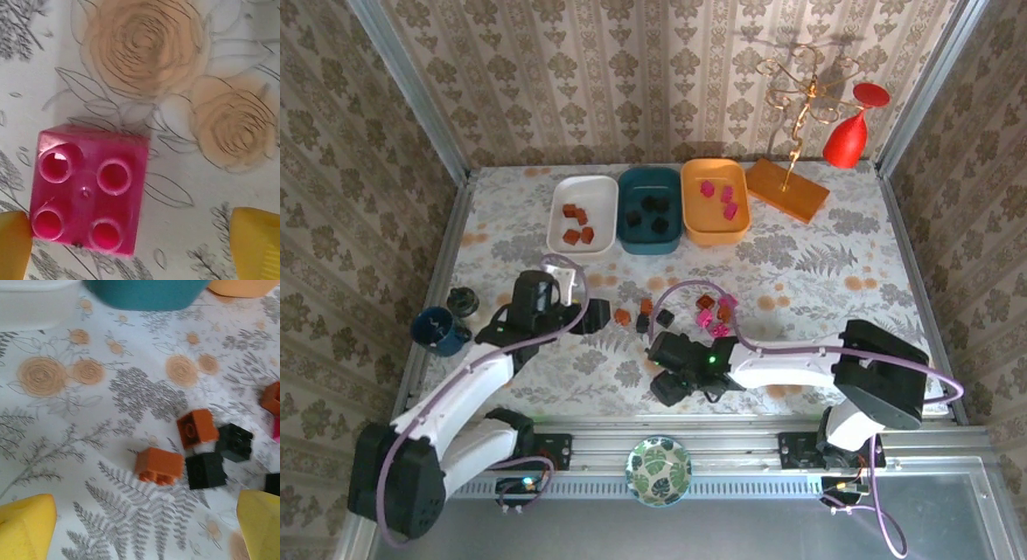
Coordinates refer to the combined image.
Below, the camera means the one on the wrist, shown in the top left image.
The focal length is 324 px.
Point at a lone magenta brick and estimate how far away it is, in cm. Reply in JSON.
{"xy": [89, 189], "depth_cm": 9.2}
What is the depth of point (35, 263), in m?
0.112
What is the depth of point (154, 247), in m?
0.108
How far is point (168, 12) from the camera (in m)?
0.105
